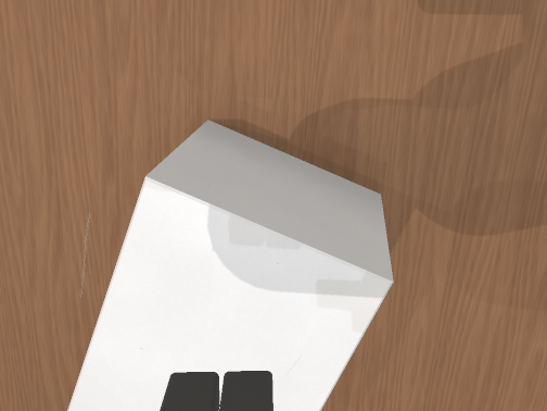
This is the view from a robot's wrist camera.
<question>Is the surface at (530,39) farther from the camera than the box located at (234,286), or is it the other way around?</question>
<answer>the surface at (530,39)</answer>
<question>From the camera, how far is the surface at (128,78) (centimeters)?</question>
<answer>24 cm</answer>
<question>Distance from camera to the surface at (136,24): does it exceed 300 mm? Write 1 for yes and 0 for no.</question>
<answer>0</answer>
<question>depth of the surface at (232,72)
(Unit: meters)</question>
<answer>0.24 m</answer>
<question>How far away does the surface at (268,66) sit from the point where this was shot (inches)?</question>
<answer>9 in</answer>
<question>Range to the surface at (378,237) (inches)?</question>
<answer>8 in</answer>
